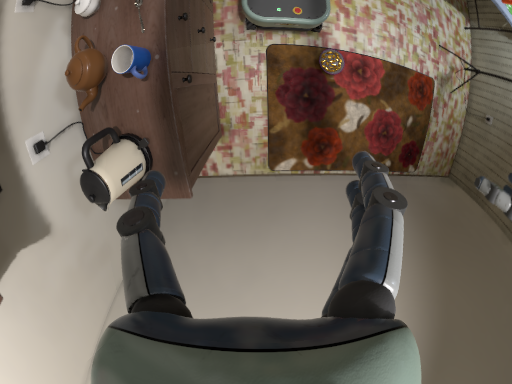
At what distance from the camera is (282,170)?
148.0cm

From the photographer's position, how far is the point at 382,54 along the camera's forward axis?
93.3 centimetres

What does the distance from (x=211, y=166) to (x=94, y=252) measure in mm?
1062

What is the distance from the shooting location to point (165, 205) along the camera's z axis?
1.229 m

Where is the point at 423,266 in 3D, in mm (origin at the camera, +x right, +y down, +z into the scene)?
(876, 389, 683)

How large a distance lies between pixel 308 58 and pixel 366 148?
32.51 inches

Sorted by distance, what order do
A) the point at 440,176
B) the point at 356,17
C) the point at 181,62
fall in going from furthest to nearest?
the point at 440,176 → the point at 356,17 → the point at 181,62

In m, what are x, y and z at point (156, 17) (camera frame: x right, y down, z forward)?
(-0.280, -0.492, 0.330)

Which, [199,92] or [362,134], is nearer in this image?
[199,92]

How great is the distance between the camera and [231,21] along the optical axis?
2.916ft

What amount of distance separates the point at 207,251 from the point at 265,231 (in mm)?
321

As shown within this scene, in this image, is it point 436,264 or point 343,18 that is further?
point 343,18

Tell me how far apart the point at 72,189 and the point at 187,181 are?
46.3cm

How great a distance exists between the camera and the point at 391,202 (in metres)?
0.065

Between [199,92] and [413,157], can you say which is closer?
[199,92]

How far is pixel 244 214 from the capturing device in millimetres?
1133

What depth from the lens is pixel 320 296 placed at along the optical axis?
2.200 ft

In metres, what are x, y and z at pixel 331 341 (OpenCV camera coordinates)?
(0.014, 0.027, 0.026)

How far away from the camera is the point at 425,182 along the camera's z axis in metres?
1.373

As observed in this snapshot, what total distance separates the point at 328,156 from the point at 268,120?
0.541 metres

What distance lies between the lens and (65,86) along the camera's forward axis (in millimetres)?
367

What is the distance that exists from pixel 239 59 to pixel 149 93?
33.00 inches

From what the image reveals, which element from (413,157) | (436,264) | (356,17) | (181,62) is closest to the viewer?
(181,62)
